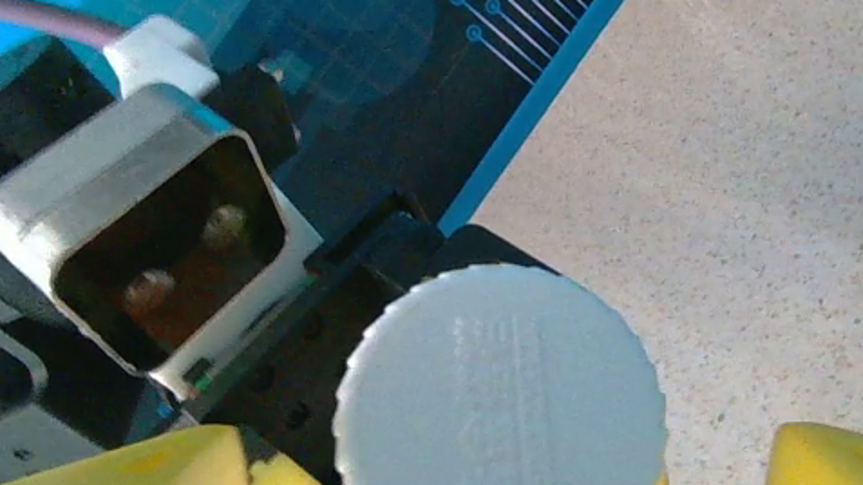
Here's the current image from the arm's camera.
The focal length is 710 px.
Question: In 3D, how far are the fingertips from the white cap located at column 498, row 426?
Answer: 0.8 centimeters

